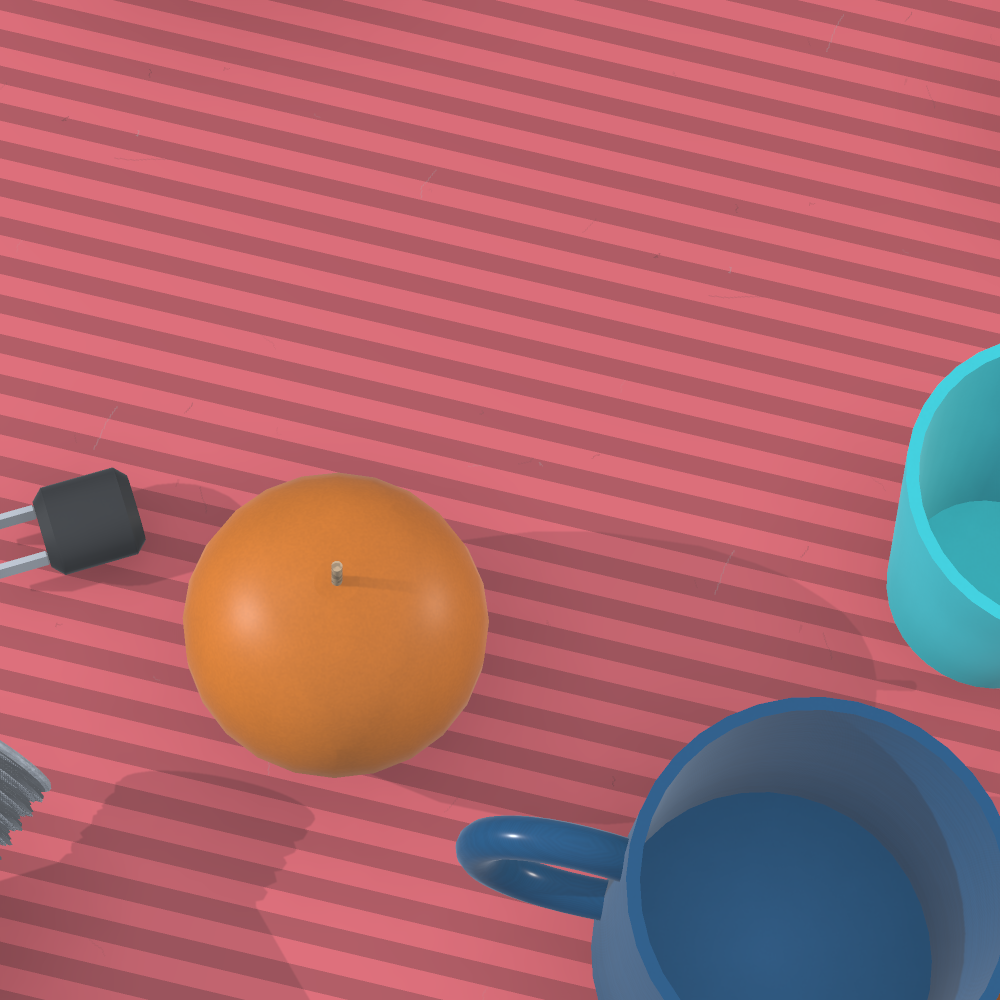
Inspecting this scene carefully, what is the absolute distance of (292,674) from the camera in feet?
1.913

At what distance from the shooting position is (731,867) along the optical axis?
63.2 centimetres

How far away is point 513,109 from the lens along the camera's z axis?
2.316 feet

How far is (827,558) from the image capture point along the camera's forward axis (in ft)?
2.185

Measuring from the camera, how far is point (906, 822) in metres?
0.612

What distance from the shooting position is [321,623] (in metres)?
0.583

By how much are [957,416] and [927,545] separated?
0.154 ft

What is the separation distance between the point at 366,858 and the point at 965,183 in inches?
9.77

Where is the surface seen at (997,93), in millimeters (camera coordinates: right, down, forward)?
(138, -113, 717)

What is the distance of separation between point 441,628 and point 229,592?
1.93 inches

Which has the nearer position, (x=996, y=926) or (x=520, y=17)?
(x=996, y=926)

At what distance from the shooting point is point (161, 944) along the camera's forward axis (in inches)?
24.44

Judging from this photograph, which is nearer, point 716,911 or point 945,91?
point 716,911

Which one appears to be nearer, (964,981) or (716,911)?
(964,981)

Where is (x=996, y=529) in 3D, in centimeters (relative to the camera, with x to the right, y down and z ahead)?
(12.8, 0.8, 66.7)

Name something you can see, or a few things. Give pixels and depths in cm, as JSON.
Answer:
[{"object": "mug", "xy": [778, 866], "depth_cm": 63.3}]

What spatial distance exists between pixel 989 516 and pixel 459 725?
14.8 centimetres

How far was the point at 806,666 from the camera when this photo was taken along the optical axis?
0.655 meters
